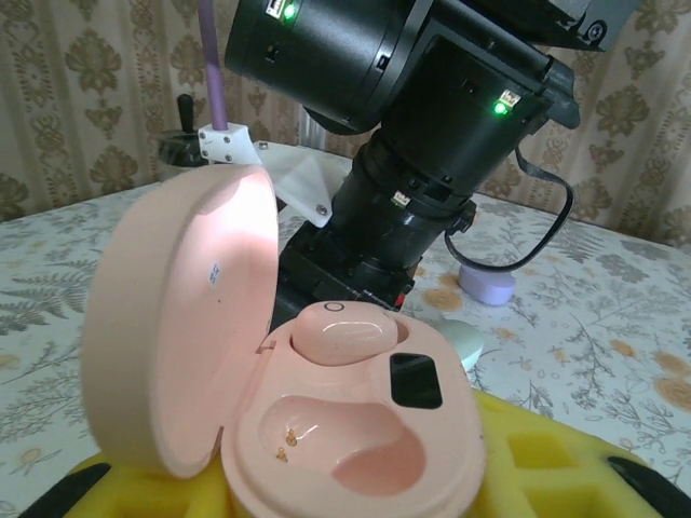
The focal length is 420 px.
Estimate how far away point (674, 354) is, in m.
0.371
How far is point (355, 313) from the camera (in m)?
0.085
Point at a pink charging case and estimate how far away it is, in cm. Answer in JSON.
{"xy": [188, 382], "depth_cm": 6.0}
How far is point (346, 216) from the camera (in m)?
0.208
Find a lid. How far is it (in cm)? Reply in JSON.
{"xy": [164, 398], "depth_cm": 5.0}
